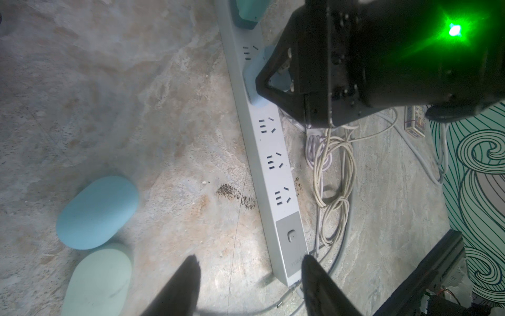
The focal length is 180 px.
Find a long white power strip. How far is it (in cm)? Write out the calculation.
Pixel: (242, 42)
Edges: (245, 144), (283, 136)
Span in pixels = √((283 − 245)² + (144 − 136)²) = 39 px
True span ≈ 5.1 cm
Depth = focal length × true span / span in pixels = 180 × 5.1 / 39 = 23.5 cm
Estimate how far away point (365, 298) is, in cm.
32.2
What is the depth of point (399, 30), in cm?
8.6
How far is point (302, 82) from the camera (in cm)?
11.8
